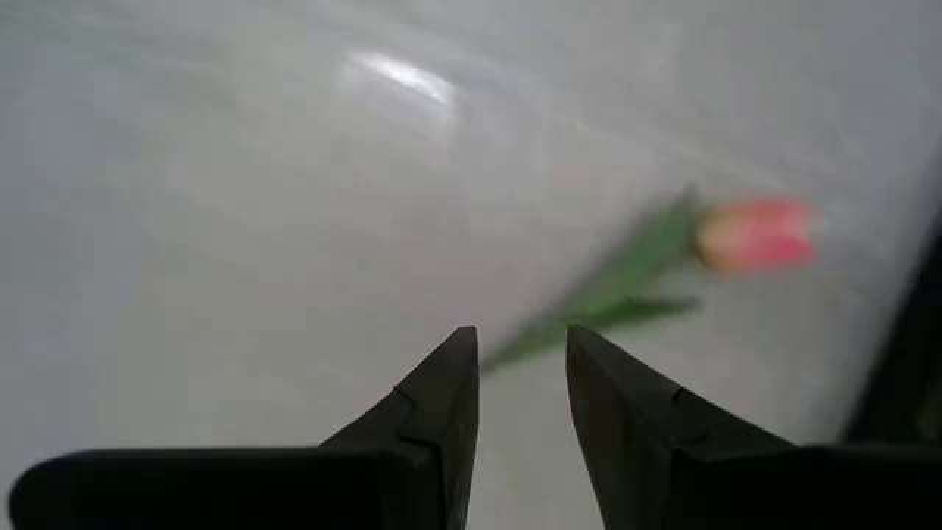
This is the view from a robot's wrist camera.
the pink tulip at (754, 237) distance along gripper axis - 110 millimeters.
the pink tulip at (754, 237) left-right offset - Right: 114 millimeters.
